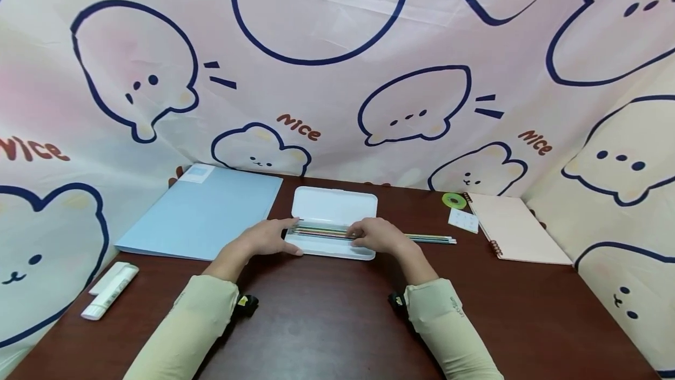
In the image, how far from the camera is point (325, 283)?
0.489 meters

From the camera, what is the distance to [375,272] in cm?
53.0

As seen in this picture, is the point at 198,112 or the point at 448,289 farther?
the point at 198,112

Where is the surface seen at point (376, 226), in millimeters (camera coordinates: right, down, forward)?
(79, 81, 518)

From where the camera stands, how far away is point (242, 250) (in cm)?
44.0

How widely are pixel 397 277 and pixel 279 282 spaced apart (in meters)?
0.235

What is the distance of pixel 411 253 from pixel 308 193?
0.288 m

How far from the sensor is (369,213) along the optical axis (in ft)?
2.031

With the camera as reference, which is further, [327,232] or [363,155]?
[363,155]

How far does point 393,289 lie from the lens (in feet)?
1.634

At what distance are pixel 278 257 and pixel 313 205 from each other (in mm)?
155

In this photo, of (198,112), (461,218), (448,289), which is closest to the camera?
(448,289)

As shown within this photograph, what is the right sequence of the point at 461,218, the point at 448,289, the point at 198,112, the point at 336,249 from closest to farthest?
1. the point at 448,289
2. the point at 336,249
3. the point at 198,112
4. the point at 461,218

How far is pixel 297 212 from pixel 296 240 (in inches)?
3.24

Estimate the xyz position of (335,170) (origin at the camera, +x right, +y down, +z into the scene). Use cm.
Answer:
(-0.4, -6.1, 73.1)

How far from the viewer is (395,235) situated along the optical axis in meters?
0.483

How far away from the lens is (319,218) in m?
0.614

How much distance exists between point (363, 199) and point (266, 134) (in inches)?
11.50

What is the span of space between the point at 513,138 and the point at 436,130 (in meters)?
0.197

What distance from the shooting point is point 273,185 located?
0.709 m

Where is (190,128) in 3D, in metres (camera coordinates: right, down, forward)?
(-0.356, -0.166, 0.635)

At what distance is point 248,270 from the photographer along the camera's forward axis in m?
0.512
